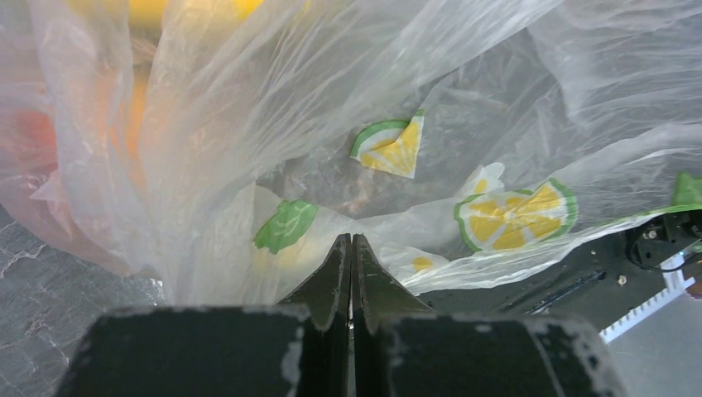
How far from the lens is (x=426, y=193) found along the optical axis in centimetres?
27.4

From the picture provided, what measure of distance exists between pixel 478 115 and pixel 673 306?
0.315 m

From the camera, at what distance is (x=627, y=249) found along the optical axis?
13.46 inches

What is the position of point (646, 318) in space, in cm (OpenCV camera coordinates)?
(29.1, 11.9, 35.6)

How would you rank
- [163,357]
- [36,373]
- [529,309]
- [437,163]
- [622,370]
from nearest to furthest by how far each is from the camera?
[163,357] < [36,373] < [437,163] < [529,309] < [622,370]

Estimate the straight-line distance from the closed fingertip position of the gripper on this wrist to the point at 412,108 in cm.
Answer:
14.6

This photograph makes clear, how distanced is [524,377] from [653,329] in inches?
17.79

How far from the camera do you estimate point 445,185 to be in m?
0.277

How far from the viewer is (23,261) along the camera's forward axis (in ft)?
0.632

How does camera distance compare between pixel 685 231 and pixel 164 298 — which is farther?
pixel 685 231

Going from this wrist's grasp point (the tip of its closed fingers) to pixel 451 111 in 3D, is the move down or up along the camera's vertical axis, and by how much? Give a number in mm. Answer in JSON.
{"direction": "up", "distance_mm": 85}

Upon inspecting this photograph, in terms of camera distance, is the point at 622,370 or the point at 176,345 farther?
the point at 622,370

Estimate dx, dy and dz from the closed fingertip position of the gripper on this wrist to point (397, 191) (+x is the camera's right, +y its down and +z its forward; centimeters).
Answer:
(3.2, -2.5, 11.8)

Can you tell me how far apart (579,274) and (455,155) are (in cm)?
17.2

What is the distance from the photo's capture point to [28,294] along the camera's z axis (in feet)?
0.634

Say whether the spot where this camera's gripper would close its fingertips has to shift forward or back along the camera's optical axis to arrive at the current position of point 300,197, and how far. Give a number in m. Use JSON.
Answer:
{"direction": "forward", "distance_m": 0.093}

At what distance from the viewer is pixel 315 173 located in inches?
9.73

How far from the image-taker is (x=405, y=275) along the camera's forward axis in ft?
0.751

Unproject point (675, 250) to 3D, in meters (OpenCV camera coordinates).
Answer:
(0.321, 0.051, 0.358)

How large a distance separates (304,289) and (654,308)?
42.2cm

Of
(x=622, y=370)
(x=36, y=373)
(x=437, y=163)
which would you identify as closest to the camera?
(x=36, y=373)

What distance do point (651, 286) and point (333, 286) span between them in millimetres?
406

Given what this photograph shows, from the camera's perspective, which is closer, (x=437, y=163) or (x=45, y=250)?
(x=45, y=250)

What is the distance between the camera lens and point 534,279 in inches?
12.19

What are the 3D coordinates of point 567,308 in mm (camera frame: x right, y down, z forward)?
(188, 97, 318)

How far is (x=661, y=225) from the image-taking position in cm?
34.9

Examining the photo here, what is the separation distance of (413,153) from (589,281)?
0.213 meters
